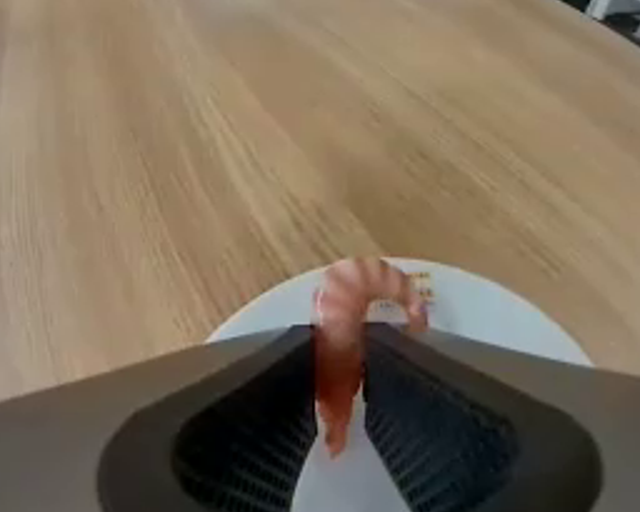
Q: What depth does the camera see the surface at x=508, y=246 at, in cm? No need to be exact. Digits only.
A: 18
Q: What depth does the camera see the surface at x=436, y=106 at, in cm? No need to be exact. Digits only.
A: 23
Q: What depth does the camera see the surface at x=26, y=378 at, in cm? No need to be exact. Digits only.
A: 12
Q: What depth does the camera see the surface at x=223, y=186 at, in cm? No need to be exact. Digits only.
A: 17
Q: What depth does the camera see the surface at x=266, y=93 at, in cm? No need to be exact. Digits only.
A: 21
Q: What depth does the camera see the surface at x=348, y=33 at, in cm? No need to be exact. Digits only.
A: 27
